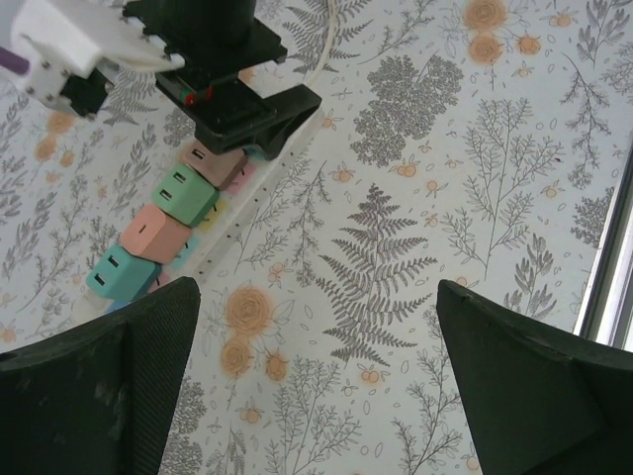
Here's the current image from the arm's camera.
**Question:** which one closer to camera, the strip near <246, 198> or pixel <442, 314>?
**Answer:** Pixel <442, 314>

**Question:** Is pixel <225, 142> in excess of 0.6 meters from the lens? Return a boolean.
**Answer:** False

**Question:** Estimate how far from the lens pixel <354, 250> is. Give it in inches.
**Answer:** About 13.7 inches

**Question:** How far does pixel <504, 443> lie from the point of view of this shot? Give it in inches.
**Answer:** About 3.7 inches

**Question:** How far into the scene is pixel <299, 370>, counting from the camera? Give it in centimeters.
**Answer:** About 33.2 centimeters

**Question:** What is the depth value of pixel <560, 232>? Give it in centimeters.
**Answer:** About 31.4 centimeters

